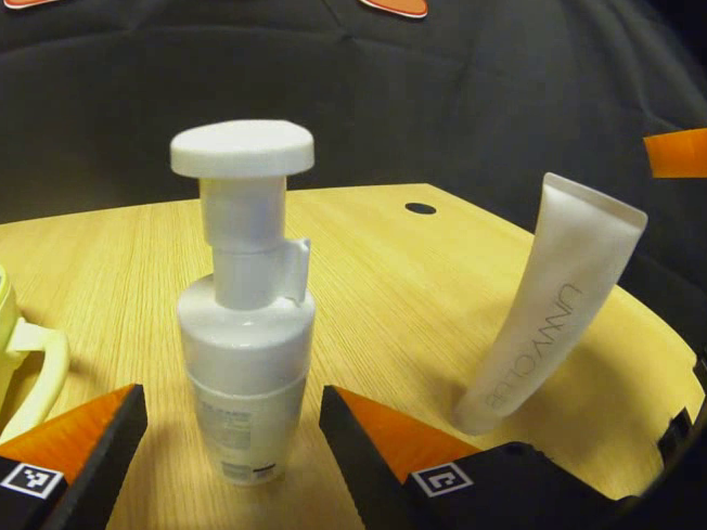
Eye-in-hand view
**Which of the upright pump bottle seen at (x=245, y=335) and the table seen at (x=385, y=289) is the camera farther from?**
Comparing how far the upright pump bottle seen at (x=245, y=335) and the table seen at (x=385, y=289) are from the camera, the farther is the table.

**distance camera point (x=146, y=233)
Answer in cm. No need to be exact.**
Seen from the camera, point (x=146, y=233) lies at a depth of 39 centimetres.

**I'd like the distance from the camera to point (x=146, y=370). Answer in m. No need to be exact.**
Looking through the camera, point (x=146, y=370) is about 0.20 metres away.

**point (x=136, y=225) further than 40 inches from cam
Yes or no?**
No

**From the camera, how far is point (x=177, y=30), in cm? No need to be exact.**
The depth of point (x=177, y=30) is 33 centimetres.

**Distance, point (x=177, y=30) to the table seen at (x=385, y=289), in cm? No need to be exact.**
Point (x=177, y=30) and the table seen at (x=385, y=289) are 47 centimetres apart.

